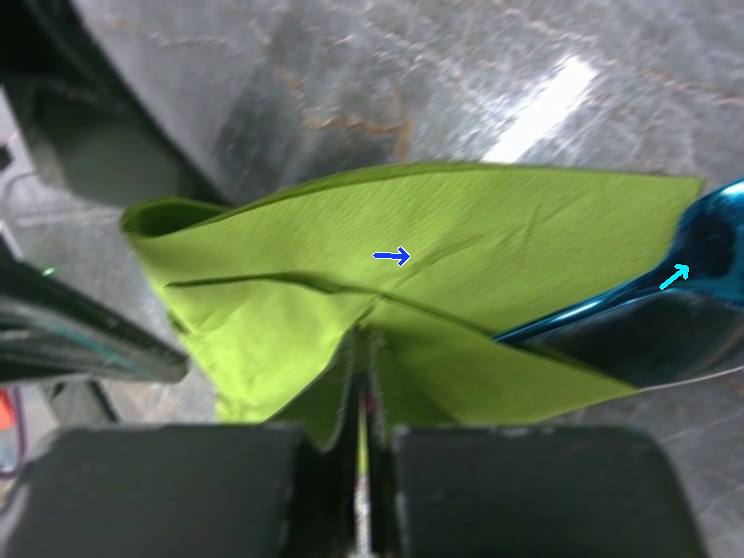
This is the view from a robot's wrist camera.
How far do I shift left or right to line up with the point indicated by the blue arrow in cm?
1.3 centimeters right
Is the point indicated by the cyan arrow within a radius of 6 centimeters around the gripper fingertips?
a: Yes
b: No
b
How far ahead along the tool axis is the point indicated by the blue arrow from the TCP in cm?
0.9 centimeters
